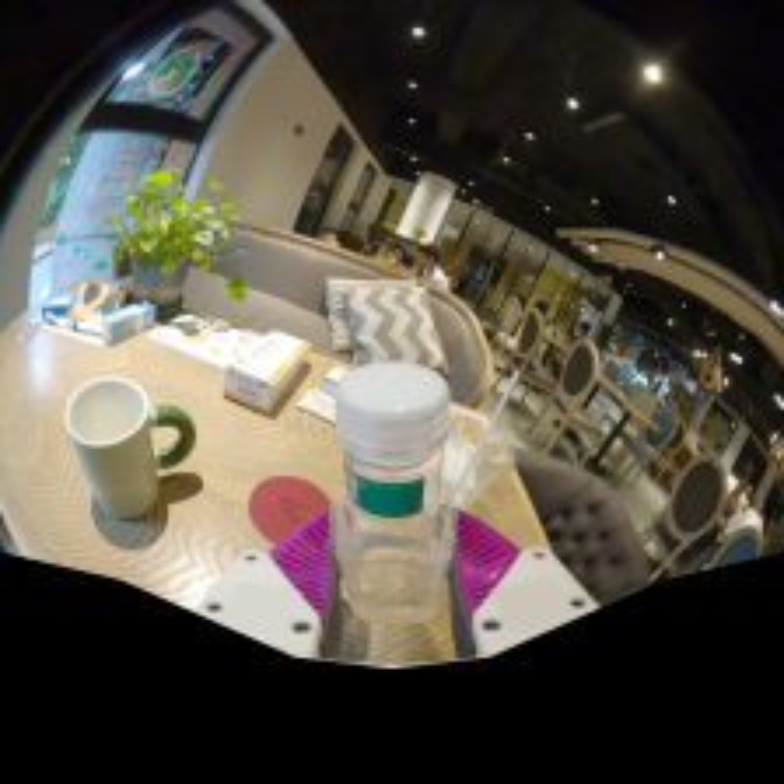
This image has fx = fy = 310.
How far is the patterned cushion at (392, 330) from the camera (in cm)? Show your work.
Real size ≈ 35.3 cm
Edges: (351, 330), (435, 330)
Size in the image = 435 − 351 = 84 px
Depth = focal length × real size ÷ size in the image = 310 × 35.3 ÷ 84 = 130.3 cm
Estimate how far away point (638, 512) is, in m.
2.017
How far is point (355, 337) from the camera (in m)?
1.191
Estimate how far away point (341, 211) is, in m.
4.148
